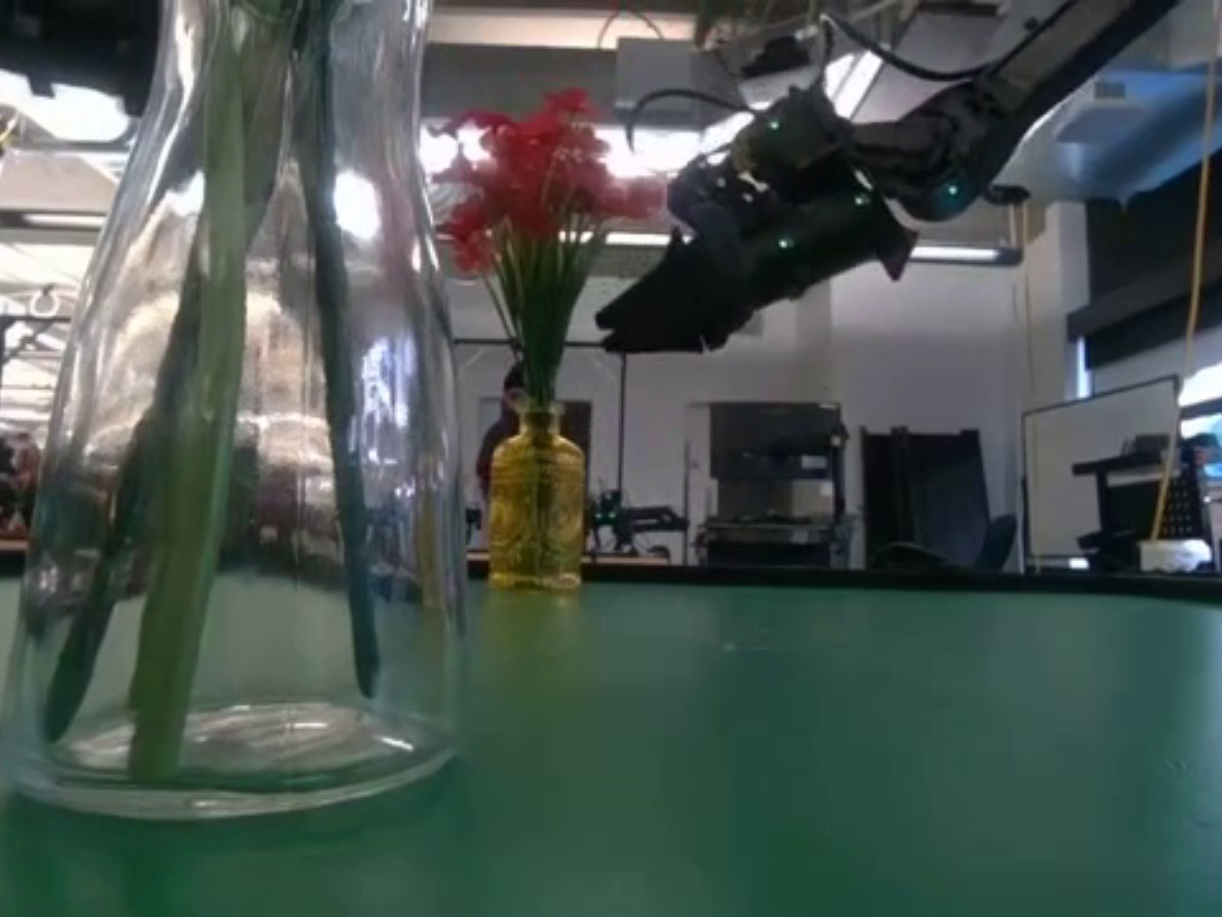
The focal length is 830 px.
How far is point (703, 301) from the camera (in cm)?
51.6
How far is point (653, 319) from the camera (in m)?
0.539
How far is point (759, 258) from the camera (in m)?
0.557
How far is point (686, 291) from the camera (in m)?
0.538
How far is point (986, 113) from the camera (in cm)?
51.2
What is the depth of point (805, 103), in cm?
59.1
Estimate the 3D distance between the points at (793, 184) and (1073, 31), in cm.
18.4
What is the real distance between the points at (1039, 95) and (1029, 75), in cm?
1.4
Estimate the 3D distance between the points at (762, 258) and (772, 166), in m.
0.083
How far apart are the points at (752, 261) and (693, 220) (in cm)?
4.3
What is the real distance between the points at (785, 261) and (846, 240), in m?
0.043
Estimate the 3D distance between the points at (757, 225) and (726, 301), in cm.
8.9
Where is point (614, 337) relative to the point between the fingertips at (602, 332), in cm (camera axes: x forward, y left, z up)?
3.4, -0.9, 0.1
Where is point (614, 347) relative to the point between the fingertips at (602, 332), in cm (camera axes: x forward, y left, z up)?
3.3, -0.9, -0.6
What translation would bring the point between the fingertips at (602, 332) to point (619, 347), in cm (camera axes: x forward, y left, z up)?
3.3, -1.3, -0.6
